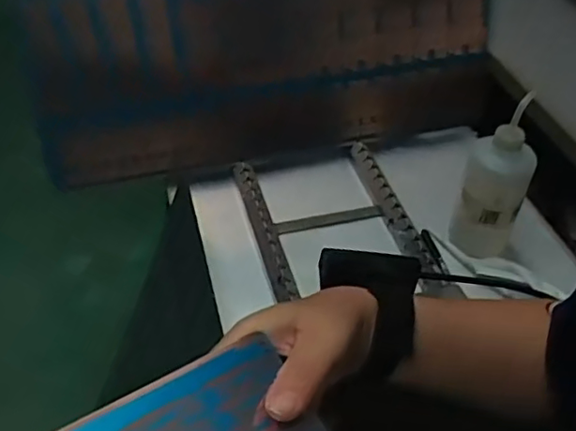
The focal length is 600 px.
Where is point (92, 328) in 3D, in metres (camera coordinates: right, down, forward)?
(-0.496, 0.287, 1.530)

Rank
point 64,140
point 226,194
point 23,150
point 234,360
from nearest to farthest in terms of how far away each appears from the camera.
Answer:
point 234,360 → point 64,140 → point 226,194 → point 23,150

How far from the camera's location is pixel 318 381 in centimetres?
31.4

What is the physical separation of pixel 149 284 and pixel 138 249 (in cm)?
57.7

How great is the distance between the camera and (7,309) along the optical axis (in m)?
1.468

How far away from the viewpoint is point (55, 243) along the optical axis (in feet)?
4.656

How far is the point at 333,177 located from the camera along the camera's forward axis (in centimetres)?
95.1

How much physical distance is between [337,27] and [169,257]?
0.437 metres

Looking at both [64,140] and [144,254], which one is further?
[144,254]

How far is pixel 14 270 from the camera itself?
4.710ft

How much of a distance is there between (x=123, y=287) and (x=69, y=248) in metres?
0.161

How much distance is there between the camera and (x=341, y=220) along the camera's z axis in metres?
0.822

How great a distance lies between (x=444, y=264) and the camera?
760 mm

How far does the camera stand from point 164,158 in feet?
2.750

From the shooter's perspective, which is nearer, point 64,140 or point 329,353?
point 329,353

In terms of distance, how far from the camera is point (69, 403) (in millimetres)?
1574

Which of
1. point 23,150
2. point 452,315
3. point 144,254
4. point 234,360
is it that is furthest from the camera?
point 144,254

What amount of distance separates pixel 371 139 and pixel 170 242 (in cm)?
36.0

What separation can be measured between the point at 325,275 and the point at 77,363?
1298 millimetres

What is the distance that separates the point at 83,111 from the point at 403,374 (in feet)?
1.836

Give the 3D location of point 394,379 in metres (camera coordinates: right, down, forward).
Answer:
(0.072, 0.111, 0.407)

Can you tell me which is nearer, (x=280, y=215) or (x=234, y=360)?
(x=234, y=360)

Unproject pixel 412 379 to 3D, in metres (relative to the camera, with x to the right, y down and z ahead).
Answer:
(0.085, 0.112, 0.411)
